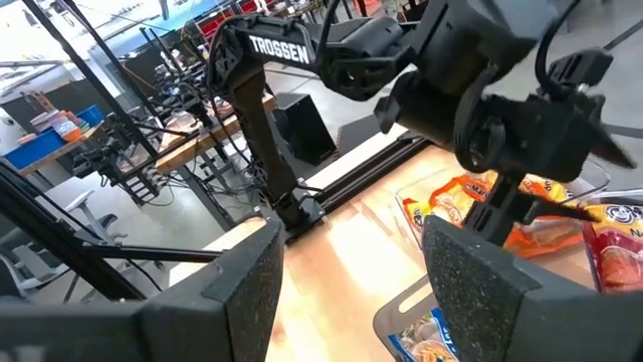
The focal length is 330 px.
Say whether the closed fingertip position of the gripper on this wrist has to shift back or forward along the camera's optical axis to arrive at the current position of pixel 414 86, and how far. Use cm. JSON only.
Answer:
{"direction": "forward", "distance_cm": 17.1}

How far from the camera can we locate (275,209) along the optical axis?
733 mm

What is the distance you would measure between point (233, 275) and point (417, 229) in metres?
0.467

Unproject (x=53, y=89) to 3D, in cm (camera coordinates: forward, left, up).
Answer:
(346.0, 288.4, 97.5)

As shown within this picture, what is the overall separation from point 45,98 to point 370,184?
4.154 meters

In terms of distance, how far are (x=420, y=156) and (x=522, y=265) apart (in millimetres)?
753

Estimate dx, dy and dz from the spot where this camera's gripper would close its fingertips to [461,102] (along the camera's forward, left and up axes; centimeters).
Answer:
(15.7, -10.3, 8.3)

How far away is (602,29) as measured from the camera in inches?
113.87

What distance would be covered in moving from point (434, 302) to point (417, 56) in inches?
11.86

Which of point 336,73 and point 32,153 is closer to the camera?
point 336,73

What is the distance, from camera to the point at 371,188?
0.782 meters

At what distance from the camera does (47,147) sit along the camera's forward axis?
3.076 metres

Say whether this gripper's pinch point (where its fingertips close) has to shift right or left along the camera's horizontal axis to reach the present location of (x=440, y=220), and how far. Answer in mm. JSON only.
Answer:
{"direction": "right", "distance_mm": 27}

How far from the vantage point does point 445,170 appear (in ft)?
2.310

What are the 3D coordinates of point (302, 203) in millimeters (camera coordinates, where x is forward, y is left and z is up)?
(789, 48, -54)

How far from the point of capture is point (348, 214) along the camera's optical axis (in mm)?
744

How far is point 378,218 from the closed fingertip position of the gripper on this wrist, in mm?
586

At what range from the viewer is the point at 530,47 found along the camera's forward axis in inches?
8.37

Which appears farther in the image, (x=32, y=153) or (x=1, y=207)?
(x=32, y=153)

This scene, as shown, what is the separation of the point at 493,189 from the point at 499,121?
7.0cm

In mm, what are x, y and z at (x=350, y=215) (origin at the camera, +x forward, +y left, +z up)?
(737, -62, -78)

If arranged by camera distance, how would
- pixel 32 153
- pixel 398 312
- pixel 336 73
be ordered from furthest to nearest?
pixel 32 153 > pixel 398 312 > pixel 336 73

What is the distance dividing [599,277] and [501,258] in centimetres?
34.9

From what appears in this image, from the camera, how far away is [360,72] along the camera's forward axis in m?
0.301

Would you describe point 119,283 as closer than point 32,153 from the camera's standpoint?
Yes

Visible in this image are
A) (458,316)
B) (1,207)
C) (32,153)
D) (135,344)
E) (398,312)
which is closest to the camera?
(135,344)

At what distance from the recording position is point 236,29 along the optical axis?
0.429 meters
